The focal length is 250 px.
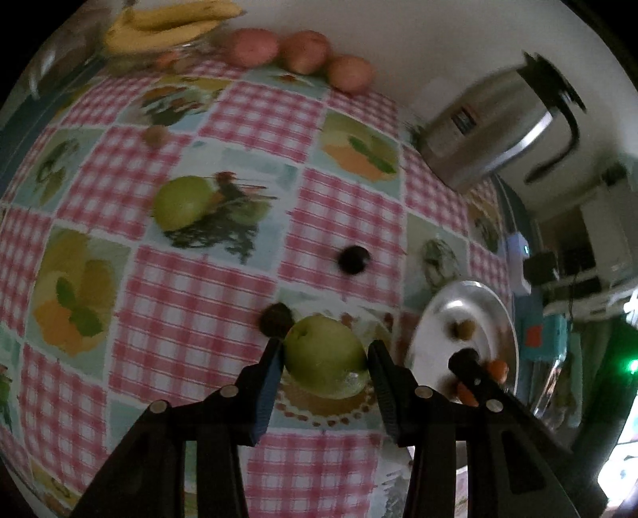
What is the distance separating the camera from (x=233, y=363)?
0.557ft

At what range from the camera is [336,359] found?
0.106 m

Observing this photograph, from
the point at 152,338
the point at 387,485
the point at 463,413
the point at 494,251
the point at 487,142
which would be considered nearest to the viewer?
the point at 463,413

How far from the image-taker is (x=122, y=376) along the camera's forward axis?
0.131 m

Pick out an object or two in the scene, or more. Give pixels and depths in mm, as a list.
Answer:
- small brownish fruit (153,135): 161 mm
- tray (478,294): 257 mm
- green apple (325,360): 105 mm

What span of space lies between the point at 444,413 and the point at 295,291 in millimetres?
155

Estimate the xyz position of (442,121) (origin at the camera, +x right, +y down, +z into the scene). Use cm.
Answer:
(17.2, -23.1, 26.9)

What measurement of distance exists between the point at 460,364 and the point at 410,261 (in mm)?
128

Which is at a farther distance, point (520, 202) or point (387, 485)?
point (520, 202)

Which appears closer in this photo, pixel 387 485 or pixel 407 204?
pixel 387 485

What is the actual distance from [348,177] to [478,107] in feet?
0.688

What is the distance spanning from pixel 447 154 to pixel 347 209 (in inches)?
7.62

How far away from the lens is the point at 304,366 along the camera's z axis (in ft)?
0.344

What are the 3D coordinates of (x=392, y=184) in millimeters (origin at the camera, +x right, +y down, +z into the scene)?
(84, -116, 271)

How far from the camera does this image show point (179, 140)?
0.617 ft

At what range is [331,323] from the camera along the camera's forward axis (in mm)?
116

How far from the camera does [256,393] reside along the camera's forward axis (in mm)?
77

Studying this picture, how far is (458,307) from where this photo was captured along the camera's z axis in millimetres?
262
